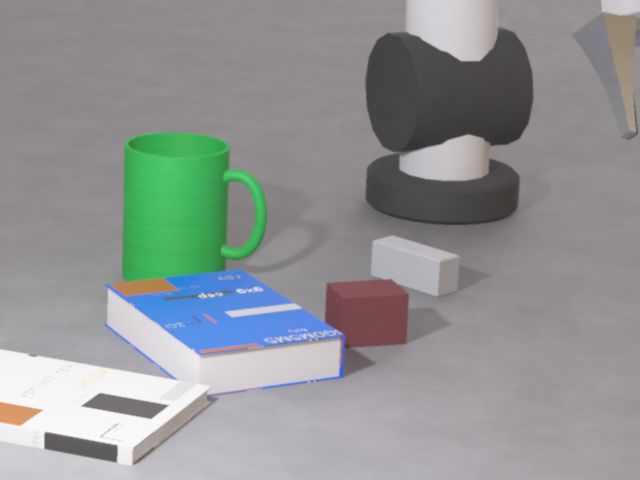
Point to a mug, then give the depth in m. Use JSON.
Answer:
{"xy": [181, 206], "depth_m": 1.776}

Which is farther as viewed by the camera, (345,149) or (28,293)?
(345,149)

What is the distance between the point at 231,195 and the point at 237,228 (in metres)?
0.111

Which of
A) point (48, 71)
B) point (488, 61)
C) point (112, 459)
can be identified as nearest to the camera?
point (112, 459)

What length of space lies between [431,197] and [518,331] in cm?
30.1

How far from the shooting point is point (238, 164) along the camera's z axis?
7.215ft

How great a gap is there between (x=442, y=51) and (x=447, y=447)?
59.8cm

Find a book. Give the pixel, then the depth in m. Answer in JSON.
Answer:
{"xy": [224, 332], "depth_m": 1.600}

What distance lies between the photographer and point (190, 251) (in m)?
1.789

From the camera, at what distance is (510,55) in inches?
79.86

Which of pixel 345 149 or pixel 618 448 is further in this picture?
pixel 345 149

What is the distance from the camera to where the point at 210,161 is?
5.828 ft

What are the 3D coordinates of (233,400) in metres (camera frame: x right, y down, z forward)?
(-0.061, 0.113, 1.561)

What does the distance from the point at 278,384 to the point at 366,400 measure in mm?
67

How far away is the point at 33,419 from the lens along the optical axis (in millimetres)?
1475

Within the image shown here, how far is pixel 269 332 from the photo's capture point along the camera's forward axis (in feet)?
5.265

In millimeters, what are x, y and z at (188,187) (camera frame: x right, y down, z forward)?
(-105, -42, 1773)

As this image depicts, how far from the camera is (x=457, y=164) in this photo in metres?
2.034

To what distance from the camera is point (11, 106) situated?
239.6 centimetres
